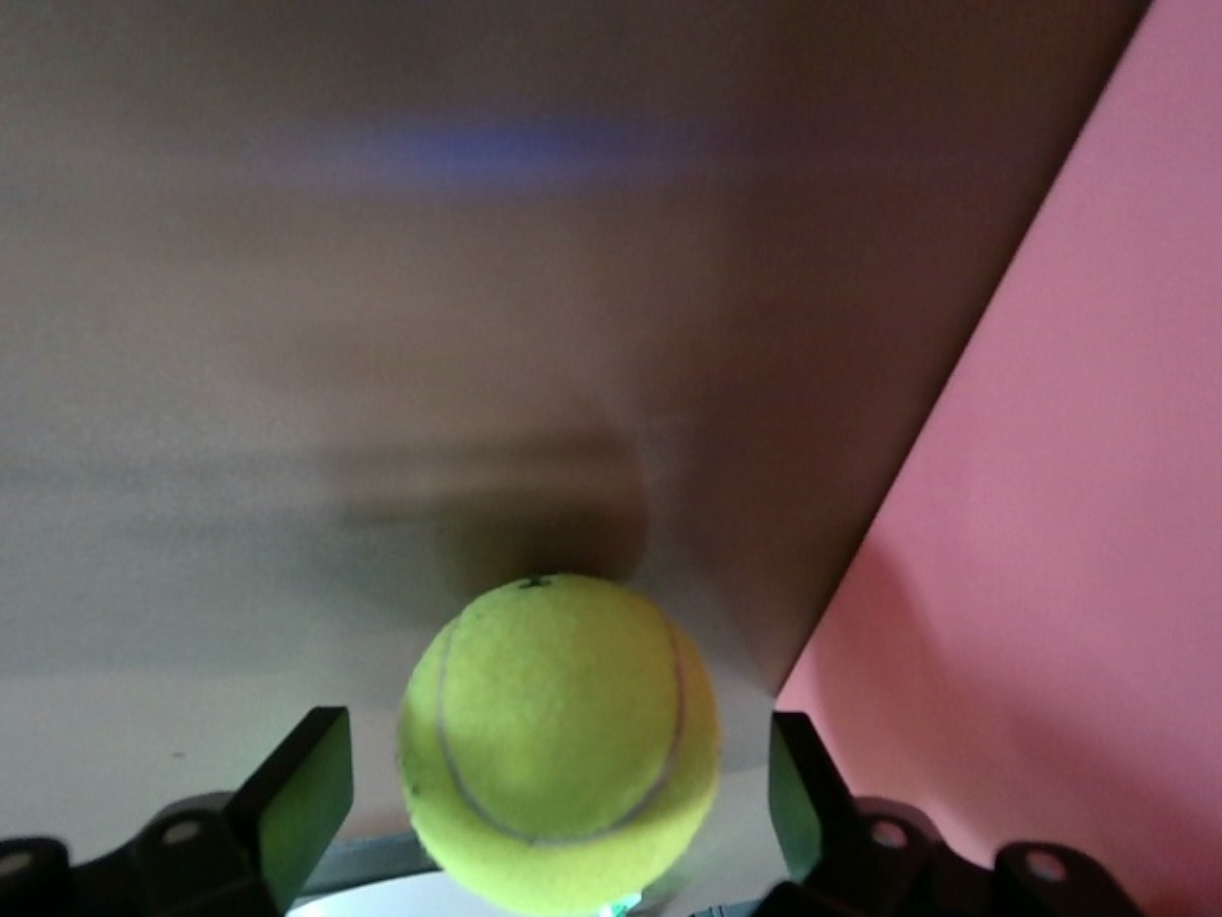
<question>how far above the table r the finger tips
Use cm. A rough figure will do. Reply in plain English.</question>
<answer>The drop is 2 cm.</answer>
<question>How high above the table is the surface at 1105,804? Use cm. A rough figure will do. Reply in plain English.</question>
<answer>It's 7 cm up.</answer>
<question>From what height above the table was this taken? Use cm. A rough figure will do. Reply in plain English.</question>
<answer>It's 9 cm up.</answer>
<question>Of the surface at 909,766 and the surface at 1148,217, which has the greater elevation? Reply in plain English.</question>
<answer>It's the surface at 909,766.</answer>
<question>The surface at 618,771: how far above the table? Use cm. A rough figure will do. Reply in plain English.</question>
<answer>It's 5 cm up.</answer>
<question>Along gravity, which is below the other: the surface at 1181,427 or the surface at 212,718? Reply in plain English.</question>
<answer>The surface at 212,718 is lower.</answer>
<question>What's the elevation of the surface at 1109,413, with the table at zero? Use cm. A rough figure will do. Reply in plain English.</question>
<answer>Its height is 3 cm.</answer>
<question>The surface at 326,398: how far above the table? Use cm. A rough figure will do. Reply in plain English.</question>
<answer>Its height is 0 cm.</answer>
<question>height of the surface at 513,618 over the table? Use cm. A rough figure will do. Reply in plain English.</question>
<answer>Its height is 2 cm.</answer>
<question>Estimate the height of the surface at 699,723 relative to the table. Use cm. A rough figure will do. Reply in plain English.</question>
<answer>It's 4 cm up.</answer>
